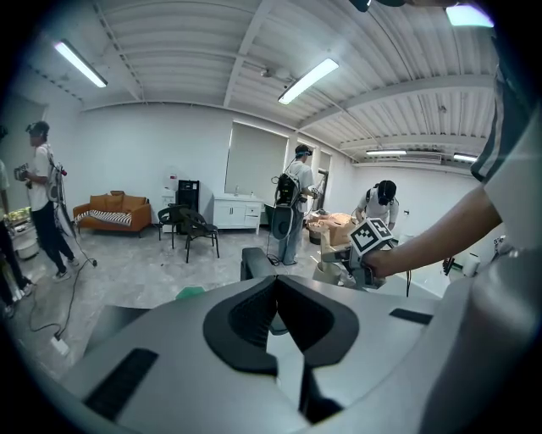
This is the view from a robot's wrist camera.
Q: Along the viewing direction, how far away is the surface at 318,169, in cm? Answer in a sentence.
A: From the viewpoint of this photo, the surface at 318,169 is 385.2 cm away.
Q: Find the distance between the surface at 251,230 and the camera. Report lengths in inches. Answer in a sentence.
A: The range from the camera to the surface at 251,230 is 117.1 in.
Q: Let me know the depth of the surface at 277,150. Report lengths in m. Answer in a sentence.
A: The surface at 277,150 has a depth from the camera of 3.191 m.
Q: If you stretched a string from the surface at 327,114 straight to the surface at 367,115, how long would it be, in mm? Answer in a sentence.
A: The 3D distance between the surface at 327,114 and the surface at 367,115 comes to 867 mm.
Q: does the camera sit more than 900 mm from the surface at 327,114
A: yes
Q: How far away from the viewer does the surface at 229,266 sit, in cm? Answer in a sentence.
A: From the viewpoint of this photo, the surface at 229,266 is 159.2 cm away.
